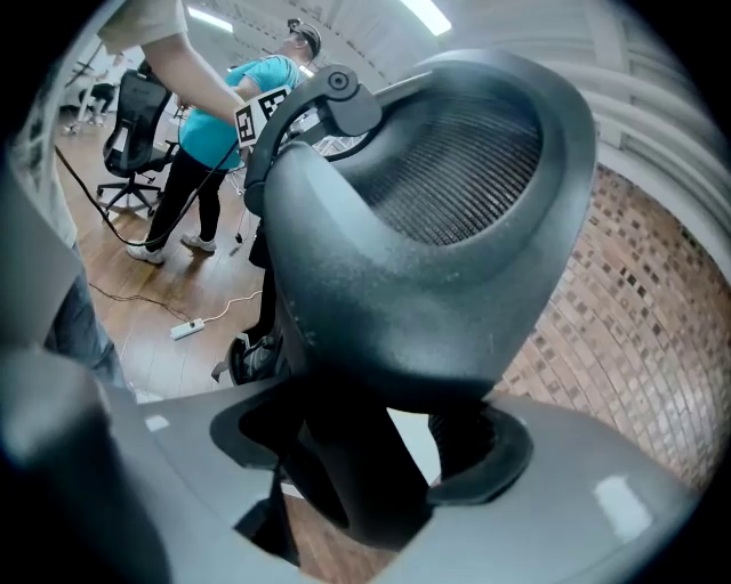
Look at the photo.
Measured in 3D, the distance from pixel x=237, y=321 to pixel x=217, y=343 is 21 cm.
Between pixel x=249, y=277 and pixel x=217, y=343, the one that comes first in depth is pixel x=217, y=343.
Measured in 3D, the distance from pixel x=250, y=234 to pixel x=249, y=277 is 74 cm.
